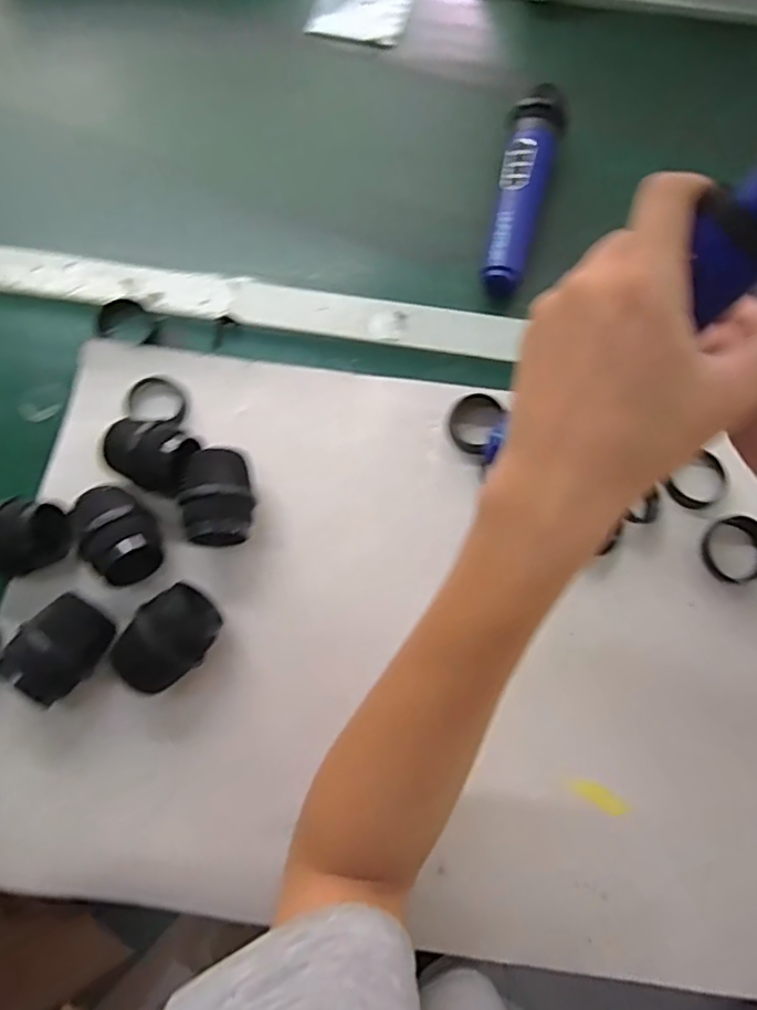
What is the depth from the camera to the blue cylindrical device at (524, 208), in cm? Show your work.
Opposite edges: (545, 84), (500, 308)
True size across the view ≈ 18.9 cm
Size in the image = √((545 − 500)² + (308 − 84)²) = 228 px
Focal length ≈ 610 px
Distance = focal length × true size / size in the image = 610 × 18.9 / 228 = 50.6 cm
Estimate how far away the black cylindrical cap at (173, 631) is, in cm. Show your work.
Opposite edges: (117, 675), (213, 602)
True size across the view ≈ 7.2 cm
Size in the image = √((213 − 117)² + (675 − 602)²) = 121 px
Distance = focal length × true size / size in the image = 610 × 7.2 / 121 = 36.3 cm
